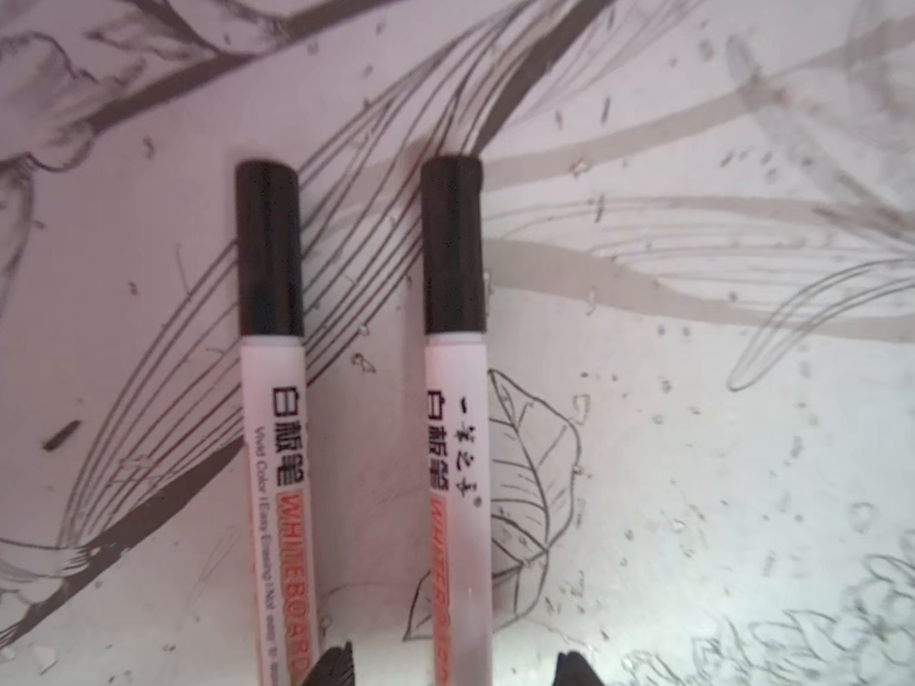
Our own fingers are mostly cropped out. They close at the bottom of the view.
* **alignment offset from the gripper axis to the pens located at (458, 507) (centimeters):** 0.1 to the right, then 2.5 up
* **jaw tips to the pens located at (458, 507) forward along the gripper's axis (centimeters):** 1.9
